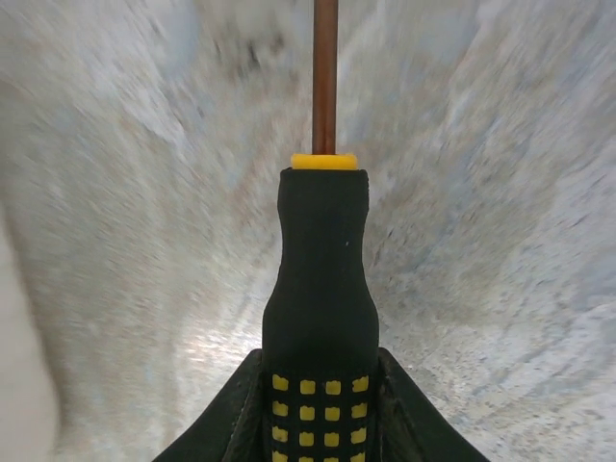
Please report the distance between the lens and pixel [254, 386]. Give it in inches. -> ~2.7 in
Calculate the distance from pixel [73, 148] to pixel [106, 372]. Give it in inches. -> ~3.1 in
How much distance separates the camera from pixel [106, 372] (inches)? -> ~5.2 in
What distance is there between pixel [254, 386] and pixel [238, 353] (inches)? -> ~2.3 in
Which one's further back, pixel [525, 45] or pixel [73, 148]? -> pixel [73, 148]
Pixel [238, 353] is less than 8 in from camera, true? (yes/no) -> yes
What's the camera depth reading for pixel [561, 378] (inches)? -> ~4.4 in
